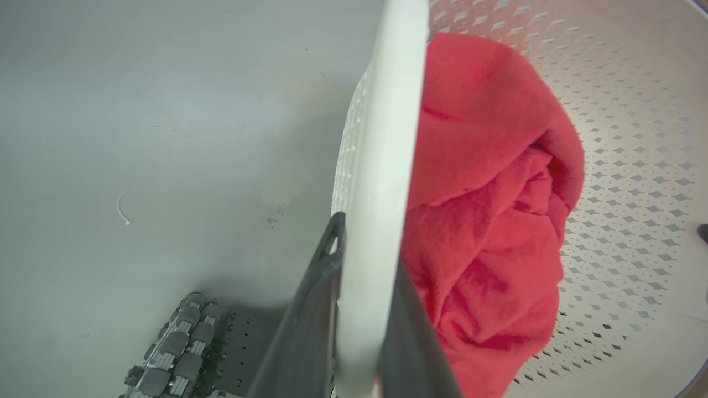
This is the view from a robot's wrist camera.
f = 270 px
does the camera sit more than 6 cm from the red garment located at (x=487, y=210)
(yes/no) yes
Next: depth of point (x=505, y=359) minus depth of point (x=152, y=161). -17.8 cm
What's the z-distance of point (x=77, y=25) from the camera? 25.9 cm
